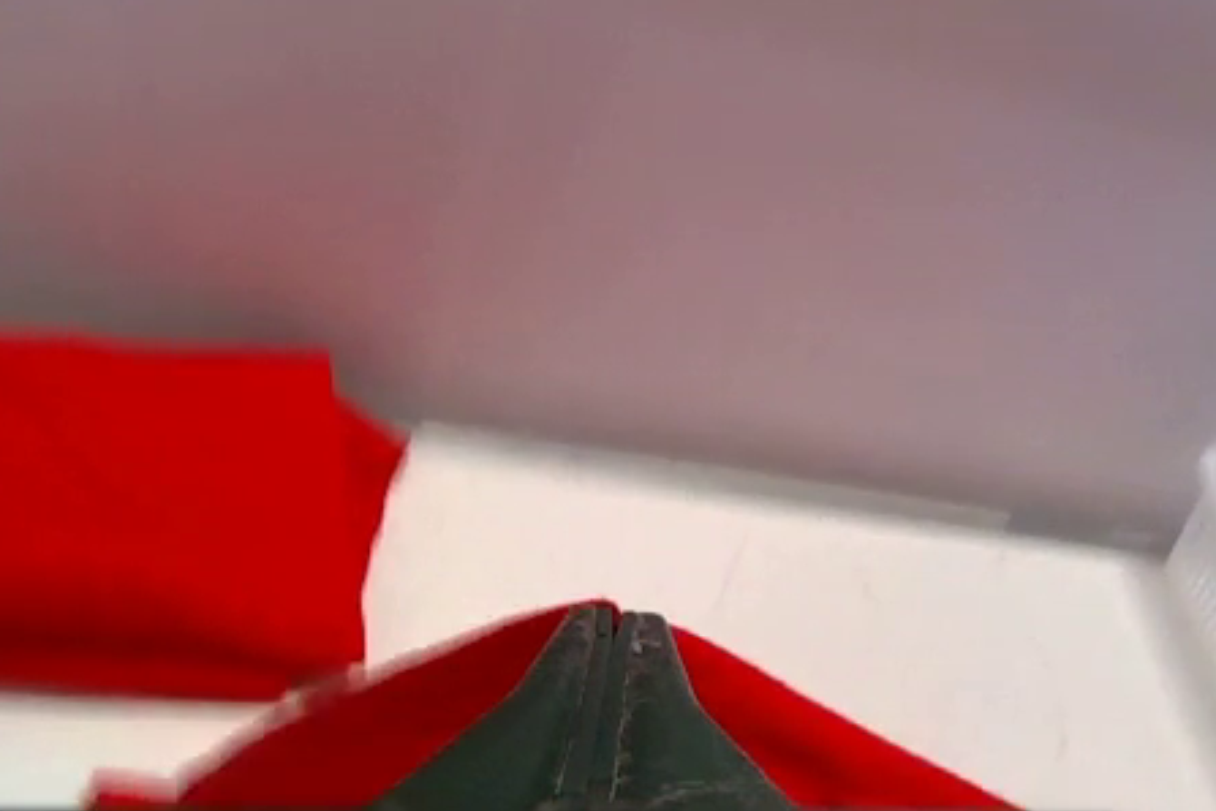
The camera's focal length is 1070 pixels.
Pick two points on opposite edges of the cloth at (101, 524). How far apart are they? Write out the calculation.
True size ≈ 18.9 cm
Edge pixels: (95, 693), (109, 345)
Apparent size = √((109 − 95)² + (693 − 345)²) = 348 px
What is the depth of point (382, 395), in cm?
69.7
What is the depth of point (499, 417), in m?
0.722
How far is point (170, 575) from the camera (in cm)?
51.4
